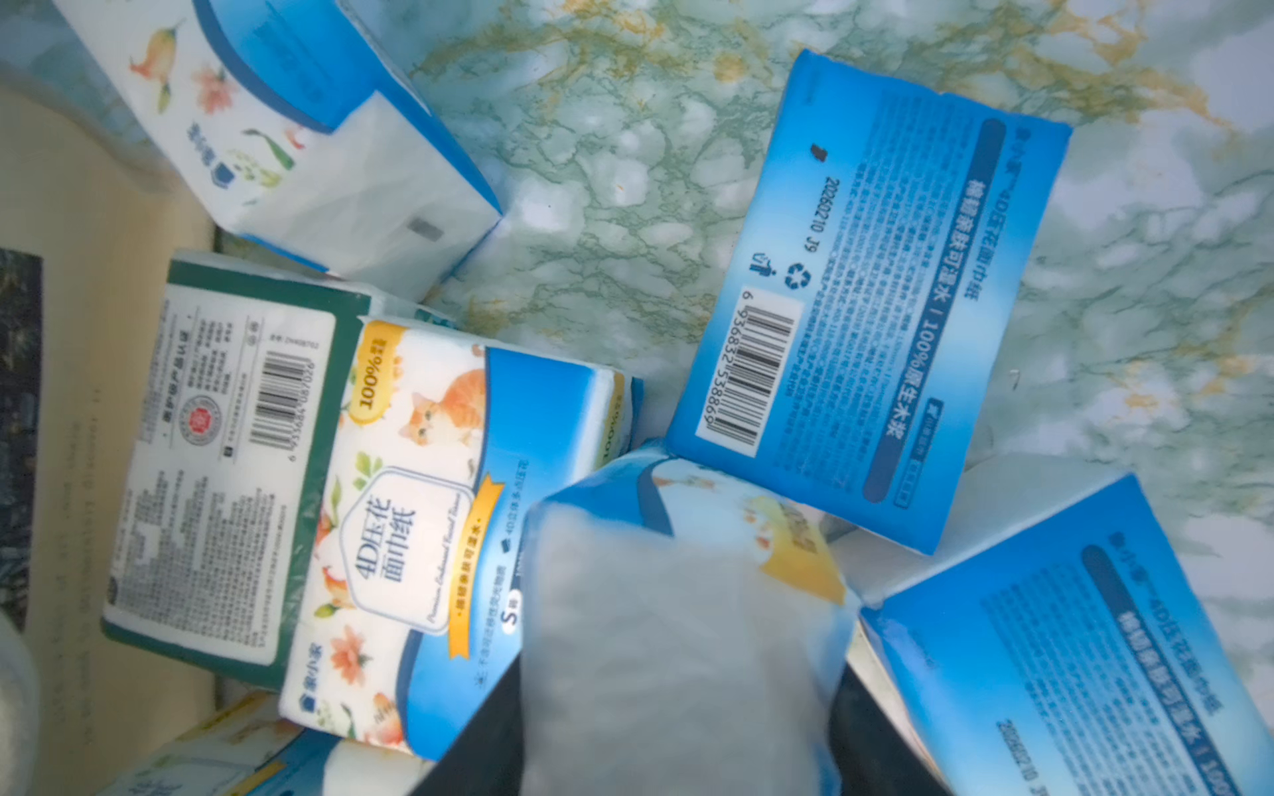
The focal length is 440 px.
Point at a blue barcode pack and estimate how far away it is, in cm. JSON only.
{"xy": [869, 302], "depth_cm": 14.0}
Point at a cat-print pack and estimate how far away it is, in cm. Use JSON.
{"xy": [427, 524], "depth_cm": 13.7}
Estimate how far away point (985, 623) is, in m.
0.136
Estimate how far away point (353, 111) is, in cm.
13.0
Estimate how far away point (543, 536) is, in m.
0.078
